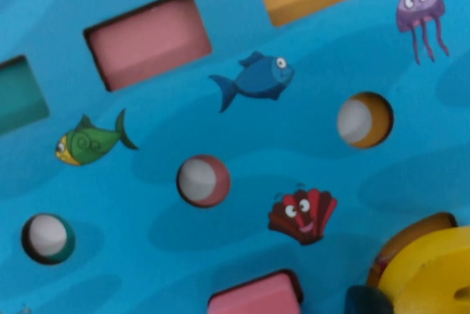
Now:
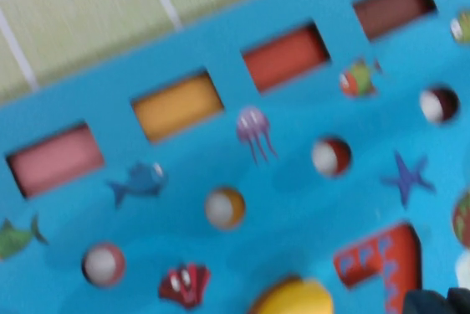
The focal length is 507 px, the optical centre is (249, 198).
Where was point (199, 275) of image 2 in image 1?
[322, 205]
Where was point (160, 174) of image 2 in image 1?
[284, 70]
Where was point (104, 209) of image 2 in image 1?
[207, 111]
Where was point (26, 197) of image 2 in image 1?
[109, 88]
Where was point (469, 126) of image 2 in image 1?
out of view
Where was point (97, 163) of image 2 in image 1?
[200, 47]
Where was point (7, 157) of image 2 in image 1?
[87, 34]
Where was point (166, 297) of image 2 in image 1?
[277, 228]
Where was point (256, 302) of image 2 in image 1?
[390, 246]
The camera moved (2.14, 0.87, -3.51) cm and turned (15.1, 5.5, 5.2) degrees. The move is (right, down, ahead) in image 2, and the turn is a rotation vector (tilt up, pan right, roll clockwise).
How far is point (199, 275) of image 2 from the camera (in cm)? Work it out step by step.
Same point in image 1: (322, 205)
Lens distortion: small
With the camera's turn undone = (322, 205) rotated by (-15.1, -5.5, -5.2) degrees = (281, 337)
Shift in x = 281 − 199 = 82 px
Pixels from centre = 281 − 249 = 32 px
Depth = (focal length × move right − pixels from centre × move ahead) ÷ shift = (507 × 2.14 − 32 × (-3.51)) ÷ 82 = (1084.98 − (-112.32)) ÷ 82 = 1197.3 ÷ 82 = 14.6 cm
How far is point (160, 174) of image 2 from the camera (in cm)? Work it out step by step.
Same point in image 1: (284, 70)
Lens distortion: small
With the camera's turn undone = (284, 70) rotated by (-15.1, -5.5, -5.2) degrees = (229, 206)
Shift in x = 229 − 160 = 69 px
Pixels from centre = 229 − 249 = -20 px
Depth = (focal length × move right − pixels from centre × move ahead) ÷ shift = (507 × 2.14 − (-20) × (-3.51)) ÷ 69 = (1084.98 − 70.2) ÷ 69 = 1014.78 ÷ 69 = 14.7 cm
